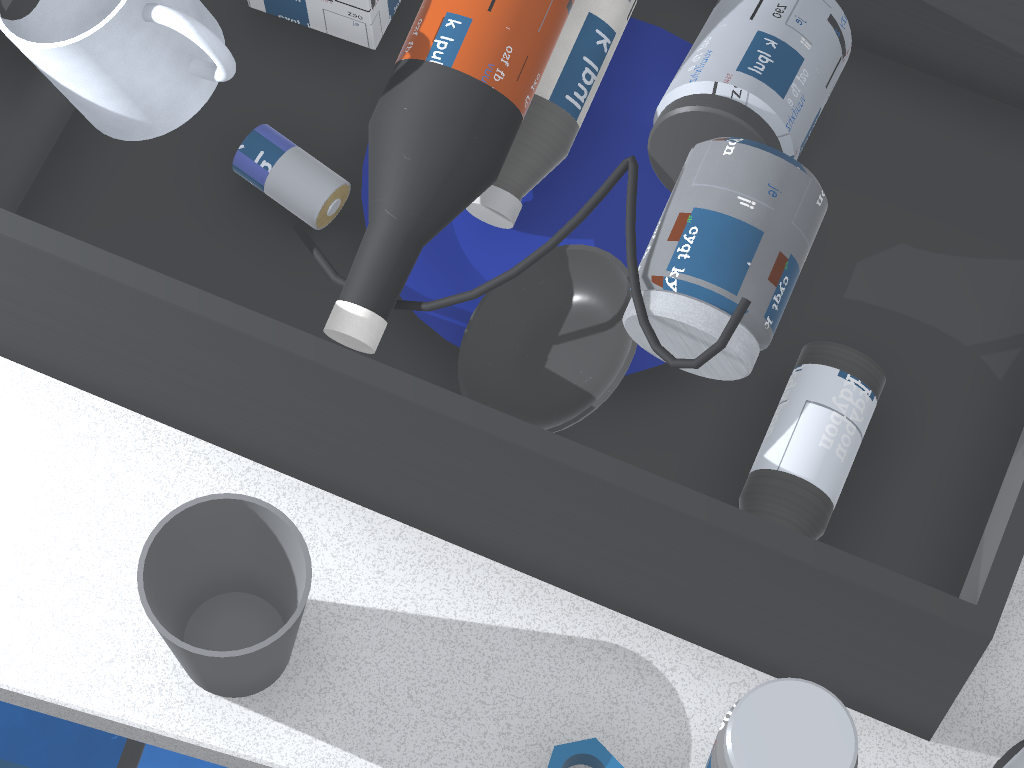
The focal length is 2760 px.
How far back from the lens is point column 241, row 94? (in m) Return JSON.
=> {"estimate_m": 1.62}
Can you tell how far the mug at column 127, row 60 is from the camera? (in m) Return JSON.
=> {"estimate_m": 1.43}
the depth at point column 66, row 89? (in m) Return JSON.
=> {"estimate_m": 1.46}
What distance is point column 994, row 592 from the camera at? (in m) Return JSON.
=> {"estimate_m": 1.33}
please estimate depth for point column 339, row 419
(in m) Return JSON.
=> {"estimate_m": 1.42}
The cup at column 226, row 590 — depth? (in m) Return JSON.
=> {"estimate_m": 1.49}
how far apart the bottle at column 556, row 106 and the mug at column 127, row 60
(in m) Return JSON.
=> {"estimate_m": 0.25}
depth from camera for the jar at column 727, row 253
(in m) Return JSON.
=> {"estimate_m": 1.41}
